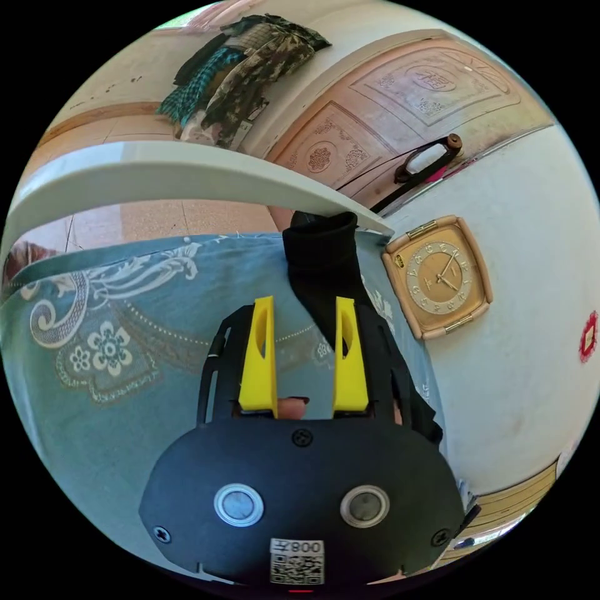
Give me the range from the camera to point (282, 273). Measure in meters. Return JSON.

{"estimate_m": 0.255}

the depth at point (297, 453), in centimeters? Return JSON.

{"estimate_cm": 4.2}

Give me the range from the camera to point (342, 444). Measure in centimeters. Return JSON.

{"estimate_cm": 4.4}

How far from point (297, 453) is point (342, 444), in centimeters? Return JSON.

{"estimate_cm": 1.5}

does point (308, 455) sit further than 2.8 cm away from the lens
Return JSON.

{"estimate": true}

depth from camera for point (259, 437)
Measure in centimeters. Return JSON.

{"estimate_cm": 4.6}

